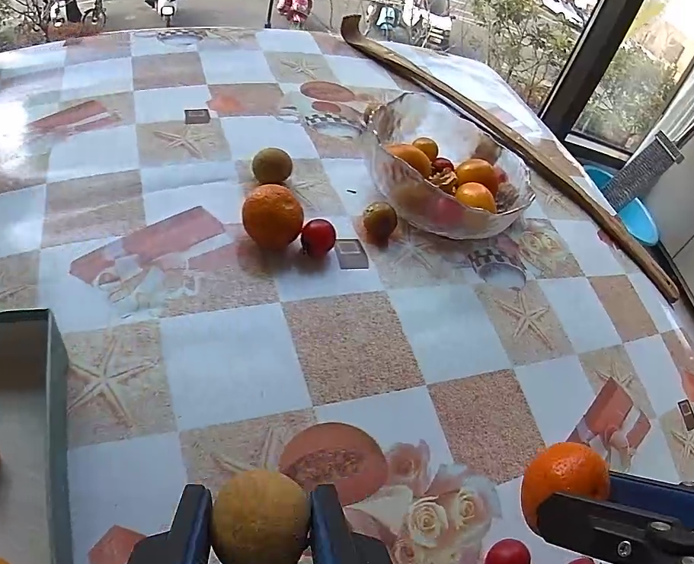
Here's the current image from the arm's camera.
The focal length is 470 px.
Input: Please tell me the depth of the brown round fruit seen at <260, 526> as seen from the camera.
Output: 94 mm
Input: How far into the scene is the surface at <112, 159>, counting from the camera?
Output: 299 mm
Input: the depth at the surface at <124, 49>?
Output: 401 mm
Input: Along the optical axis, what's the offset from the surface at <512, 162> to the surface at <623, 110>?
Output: 1372 mm
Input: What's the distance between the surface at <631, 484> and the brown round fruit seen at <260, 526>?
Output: 153 mm
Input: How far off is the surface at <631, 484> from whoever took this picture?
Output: 155 mm
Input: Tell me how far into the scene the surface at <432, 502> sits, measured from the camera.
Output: 209 mm
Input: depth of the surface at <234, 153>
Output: 332 mm
